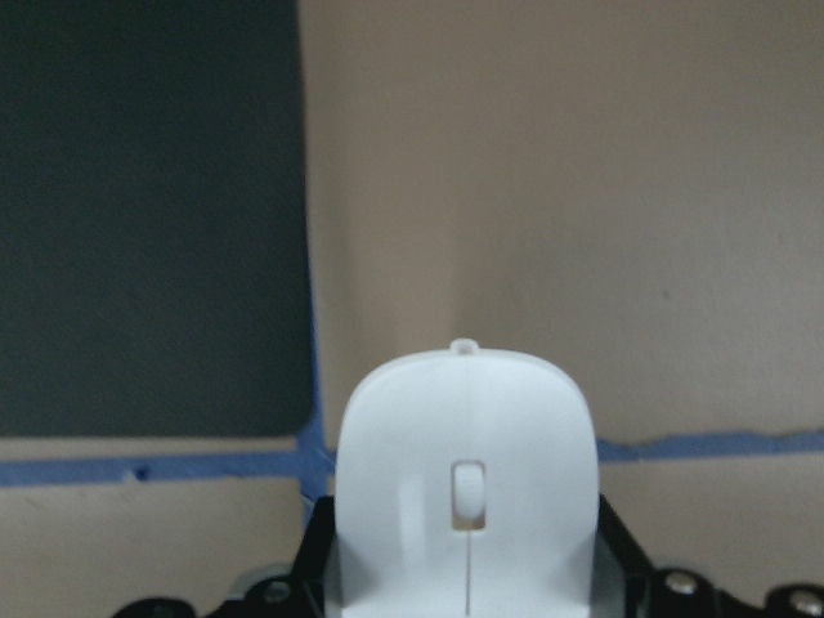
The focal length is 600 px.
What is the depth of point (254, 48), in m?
0.168
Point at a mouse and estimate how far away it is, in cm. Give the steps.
Position in the image: (468, 475)
Edges: (336, 478), (596, 478)
Apparent span = 596 - 336 = 260 px
Physical span: about 5.8 cm
Distance from the camera = focal length * physical span / apparent span = 600 * 5.8 / 260 = 13.4 cm
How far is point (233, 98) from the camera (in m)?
0.171
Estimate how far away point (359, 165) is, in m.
0.179
